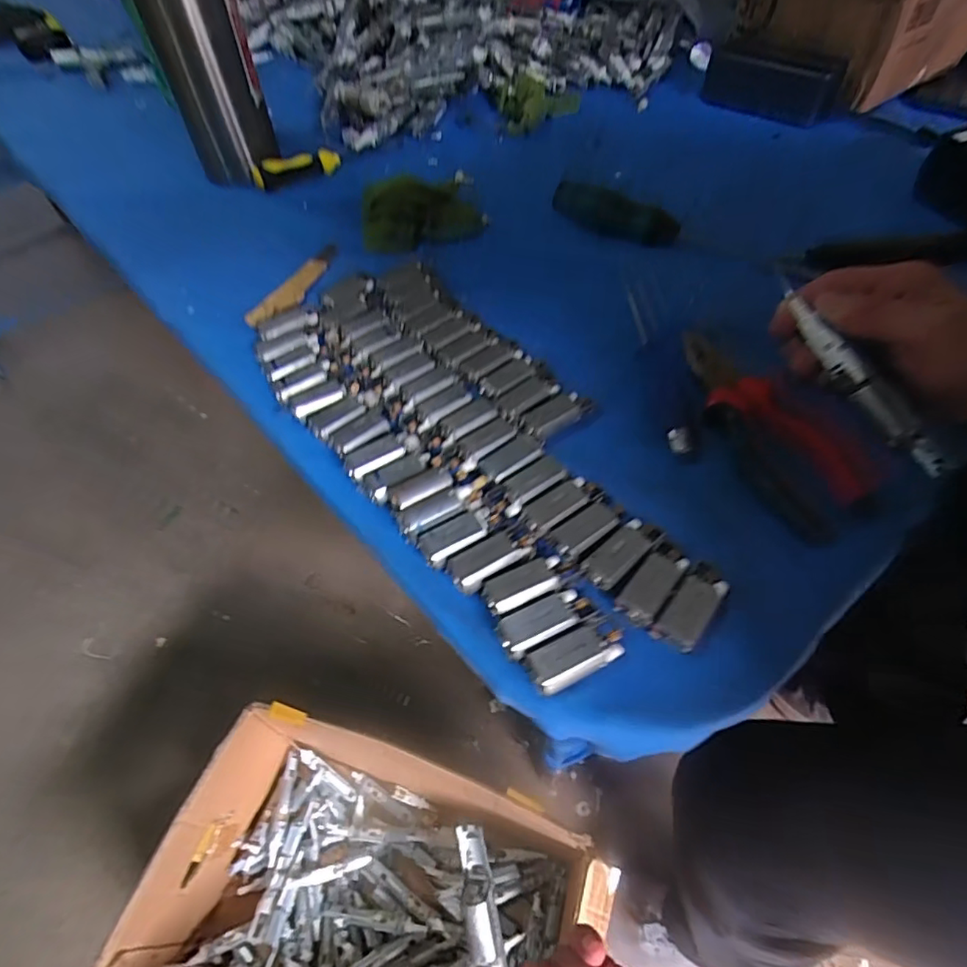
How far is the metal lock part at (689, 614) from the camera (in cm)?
26.6
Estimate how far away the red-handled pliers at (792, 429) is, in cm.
32.8
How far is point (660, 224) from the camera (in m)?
0.451
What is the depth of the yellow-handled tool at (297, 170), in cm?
55.3
